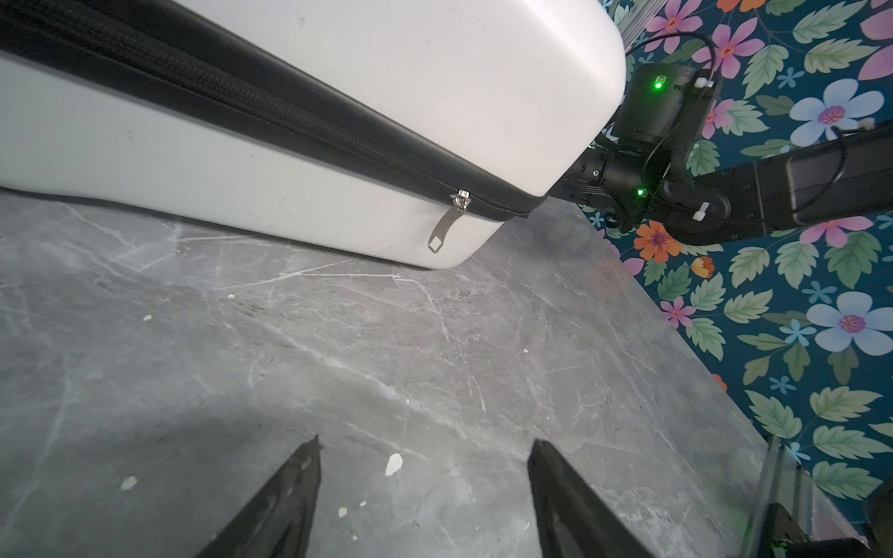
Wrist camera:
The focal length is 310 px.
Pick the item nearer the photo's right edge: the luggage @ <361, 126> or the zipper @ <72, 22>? the luggage
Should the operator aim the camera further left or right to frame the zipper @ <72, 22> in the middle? left
